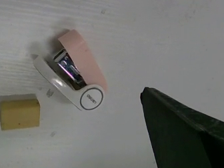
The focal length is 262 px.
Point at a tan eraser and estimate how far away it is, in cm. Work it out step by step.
Location: (19, 112)
Endpoints: (18, 99), (20, 128)
Span in pixels = sqrt((20 - 18)^2 + (128 - 99)^2) = 29 px
Actual span ≈ 2.5 cm
Distance from the camera = focal length * actual span / span in pixels = 262 * 2.5 / 29 = 22.6 cm
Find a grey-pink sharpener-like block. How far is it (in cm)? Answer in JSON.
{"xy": [75, 75], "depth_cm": 20.7}
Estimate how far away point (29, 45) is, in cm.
20.6
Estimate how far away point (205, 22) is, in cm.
25.6
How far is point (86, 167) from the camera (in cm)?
28.2
